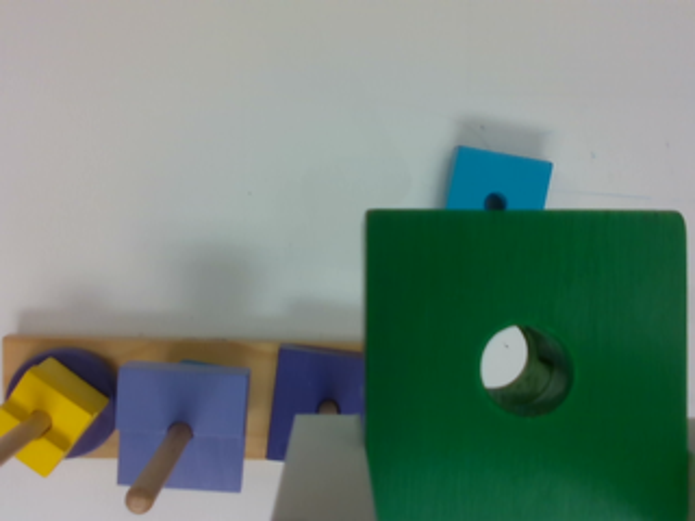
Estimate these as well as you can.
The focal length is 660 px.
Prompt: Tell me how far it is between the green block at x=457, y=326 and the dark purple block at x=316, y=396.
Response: roughly 37.3 centimetres

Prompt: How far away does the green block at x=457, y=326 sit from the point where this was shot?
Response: roughly 10.3 centimetres

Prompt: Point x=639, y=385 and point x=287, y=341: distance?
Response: roughly 40.1 centimetres

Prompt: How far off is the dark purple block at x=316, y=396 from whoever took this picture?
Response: roughly 46.4 centimetres

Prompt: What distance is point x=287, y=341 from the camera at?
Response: roughly 49.3 centimetres

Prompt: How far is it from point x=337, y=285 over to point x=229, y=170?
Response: roughly 11.6 centimetres

